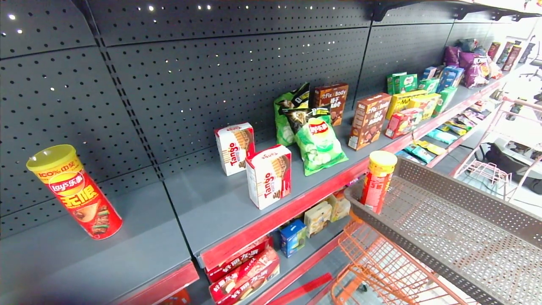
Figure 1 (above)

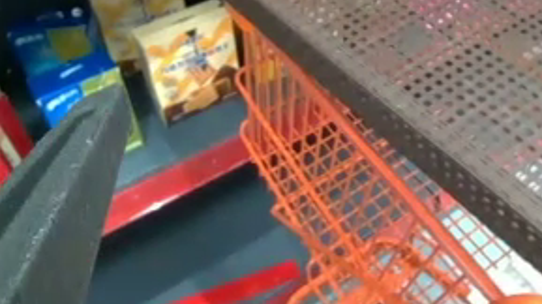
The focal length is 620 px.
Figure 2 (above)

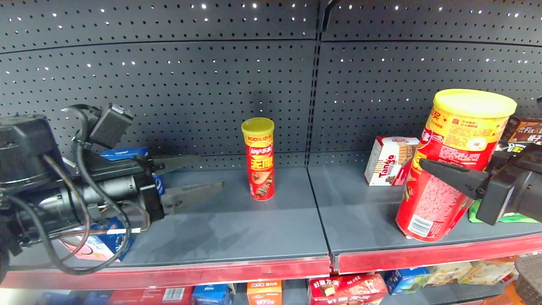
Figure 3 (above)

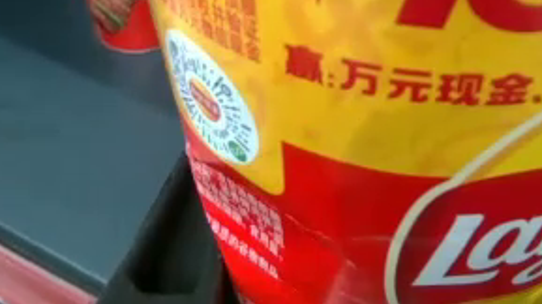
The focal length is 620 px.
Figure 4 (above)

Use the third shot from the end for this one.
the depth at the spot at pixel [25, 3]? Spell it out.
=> thirty-two inches
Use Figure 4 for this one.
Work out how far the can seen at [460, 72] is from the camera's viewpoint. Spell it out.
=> two inches
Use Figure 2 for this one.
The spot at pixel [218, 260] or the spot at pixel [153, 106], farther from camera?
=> the spot at pixel [218, 260]
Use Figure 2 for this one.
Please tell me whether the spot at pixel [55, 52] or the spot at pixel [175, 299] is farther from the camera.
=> the spot at pixel [175, 299]
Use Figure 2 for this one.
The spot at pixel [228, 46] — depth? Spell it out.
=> thirty-one inches
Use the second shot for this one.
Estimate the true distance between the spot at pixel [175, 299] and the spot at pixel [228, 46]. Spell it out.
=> nineteen inches
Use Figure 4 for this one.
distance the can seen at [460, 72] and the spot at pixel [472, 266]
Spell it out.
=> one inch
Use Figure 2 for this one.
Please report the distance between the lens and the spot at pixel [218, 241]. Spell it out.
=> forty-four inches
